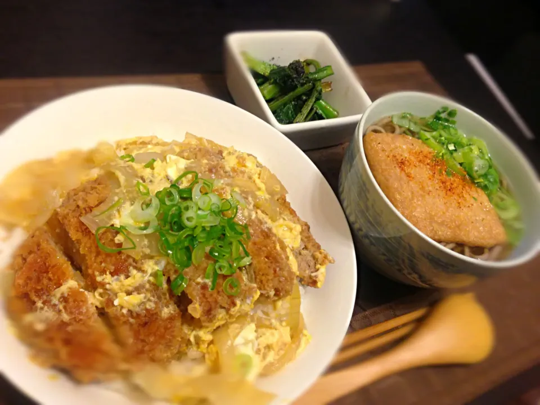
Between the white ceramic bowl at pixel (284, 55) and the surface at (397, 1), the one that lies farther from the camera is the surface at (397, 1).
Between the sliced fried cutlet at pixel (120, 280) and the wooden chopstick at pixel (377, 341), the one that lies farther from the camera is the wooden chopstick.
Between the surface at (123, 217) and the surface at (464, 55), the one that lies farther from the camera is the surface at (464, 55).
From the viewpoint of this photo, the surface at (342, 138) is 34.9 cm away.
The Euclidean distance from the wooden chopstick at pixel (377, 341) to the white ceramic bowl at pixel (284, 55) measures 20.5 cm.
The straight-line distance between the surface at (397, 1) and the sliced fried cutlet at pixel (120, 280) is 35.2 cm.
